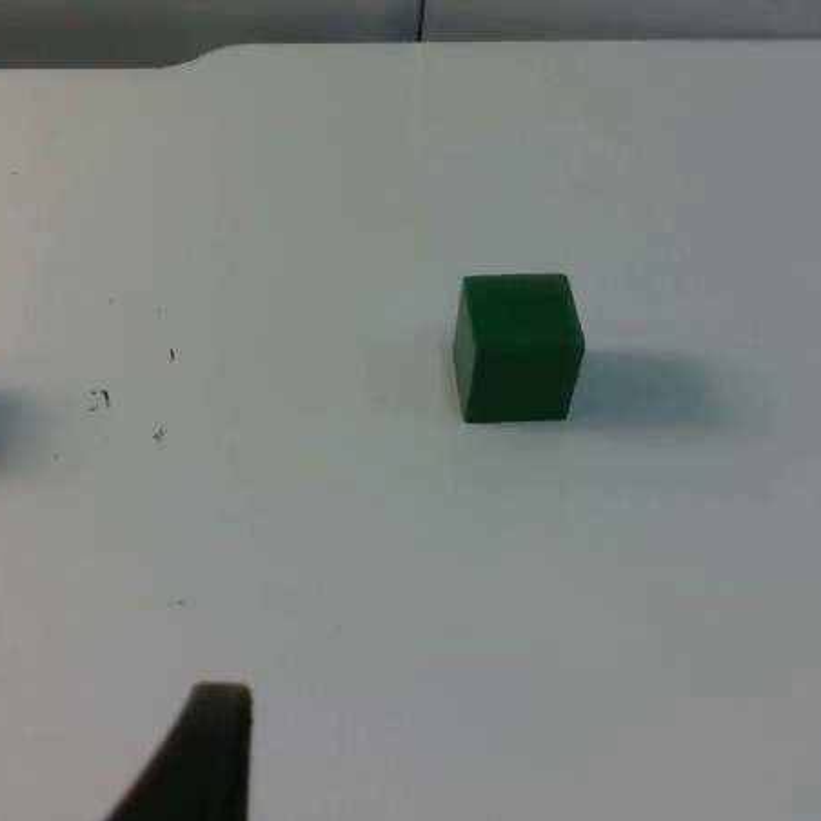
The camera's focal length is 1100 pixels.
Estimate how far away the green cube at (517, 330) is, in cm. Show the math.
Physical size ≈ 6.7 cm
Edges: (516, 275), (521, 420)
Size in pixels = √((521 - 516)² + (420 - 275)²) = 145 px
Depth = focal length × physical size / size in pixels = 1100 × 6.7 / 145 = 50.8 cm
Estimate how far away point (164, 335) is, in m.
0.561
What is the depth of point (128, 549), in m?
0.475
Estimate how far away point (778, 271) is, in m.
0.588
